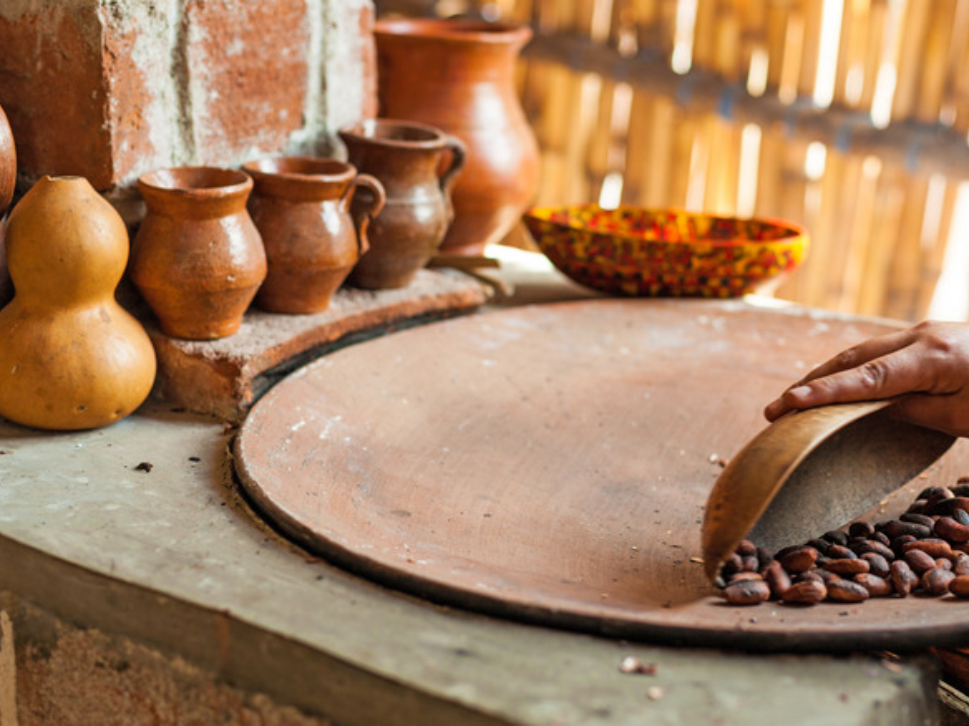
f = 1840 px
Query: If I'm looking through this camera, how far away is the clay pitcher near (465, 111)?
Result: 1524 millimeters
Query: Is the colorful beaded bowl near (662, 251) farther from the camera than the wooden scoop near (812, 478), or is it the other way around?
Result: The colorful beaded bowl
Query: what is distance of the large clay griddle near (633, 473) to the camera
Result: 1173 millimeters
